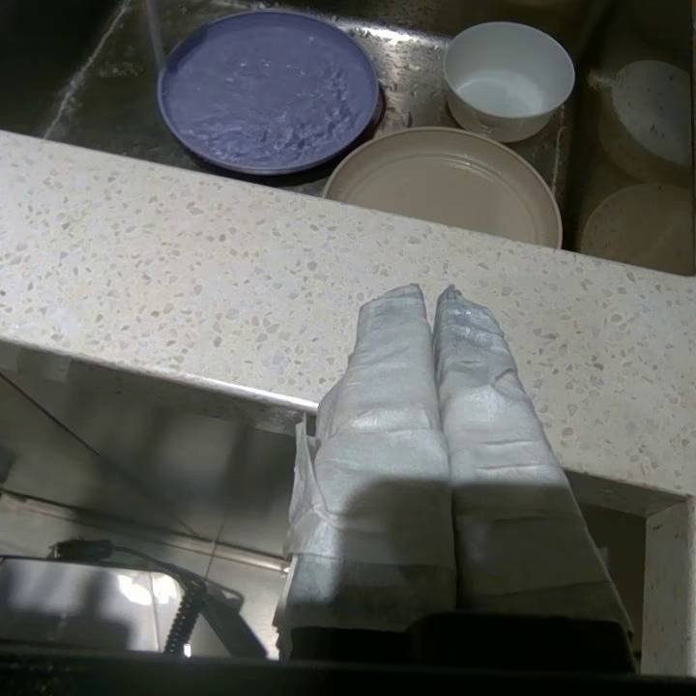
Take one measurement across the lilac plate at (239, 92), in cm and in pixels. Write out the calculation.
Physical size ≈ 20.0 cm
Opposite edges: (158, 92), (378, 92)
Size in the image = 378 - 158 = 220 px
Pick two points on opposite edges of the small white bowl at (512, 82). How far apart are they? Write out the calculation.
Physical size ≈ 11.6 cm
Opposite edges: (447, 82), (573, 82)
Size in the image = 573 - 447 = 126 px
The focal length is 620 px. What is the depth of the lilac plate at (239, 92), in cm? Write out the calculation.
Distance from the camera = focal length × physical size / size in the image = 620 × 20.0 / 220 = 56.4 cm
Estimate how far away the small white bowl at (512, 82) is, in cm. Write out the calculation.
Distance from the camera = focal length × physical size / size in the image = 620 × 11.6 / 126 = 57.1 cm
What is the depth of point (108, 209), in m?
0.267
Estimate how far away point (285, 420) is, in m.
0.246
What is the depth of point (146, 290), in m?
0.250
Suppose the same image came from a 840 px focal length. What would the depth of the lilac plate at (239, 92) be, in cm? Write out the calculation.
Distance from the camera = focal length × physical size / size in the image = 840 × 20.0 / 220 = 76.4 cm
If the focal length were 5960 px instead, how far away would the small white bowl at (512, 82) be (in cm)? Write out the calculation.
Distance from the camera = focal length × physical size / size in the image = 5960 × 11.6 / 126 = 548.7 cm
